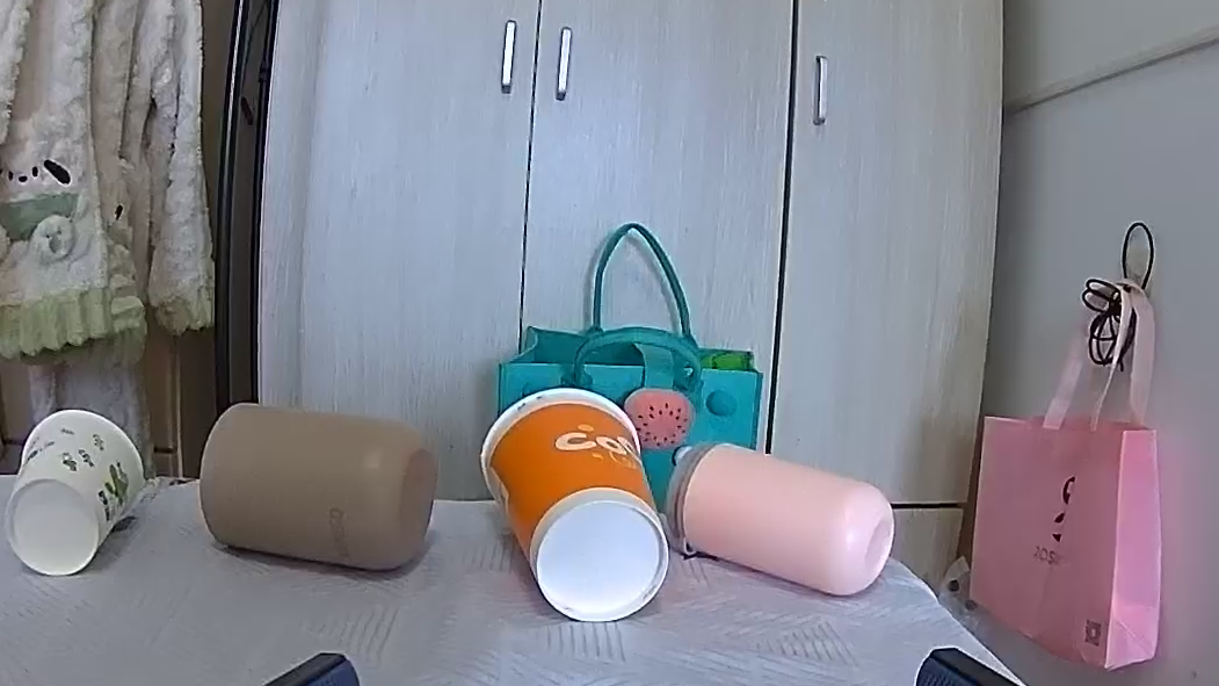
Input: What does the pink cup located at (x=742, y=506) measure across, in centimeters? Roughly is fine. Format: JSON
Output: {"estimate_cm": 6}
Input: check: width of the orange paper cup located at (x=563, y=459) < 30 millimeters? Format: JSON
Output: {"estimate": false}
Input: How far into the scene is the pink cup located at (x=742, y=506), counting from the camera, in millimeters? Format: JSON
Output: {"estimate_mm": 440}
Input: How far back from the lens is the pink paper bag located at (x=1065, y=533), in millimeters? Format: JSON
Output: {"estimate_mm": 897}
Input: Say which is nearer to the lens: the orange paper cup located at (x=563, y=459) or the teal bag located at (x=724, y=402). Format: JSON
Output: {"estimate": "orange paper cup"}
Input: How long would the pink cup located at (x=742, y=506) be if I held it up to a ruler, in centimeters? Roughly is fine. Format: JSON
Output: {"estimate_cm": 12}
